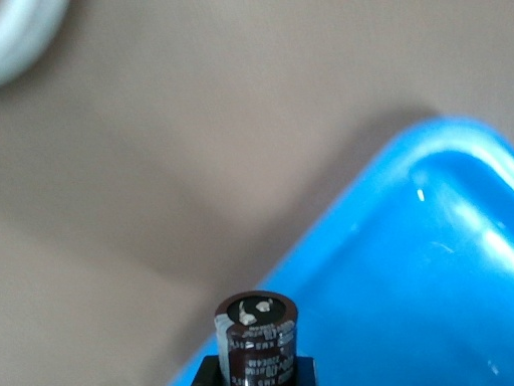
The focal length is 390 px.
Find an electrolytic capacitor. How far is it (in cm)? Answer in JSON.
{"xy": [257, 359], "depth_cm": 13.5}
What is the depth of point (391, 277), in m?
0.22
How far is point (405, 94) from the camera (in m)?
0.20
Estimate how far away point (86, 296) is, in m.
0.24
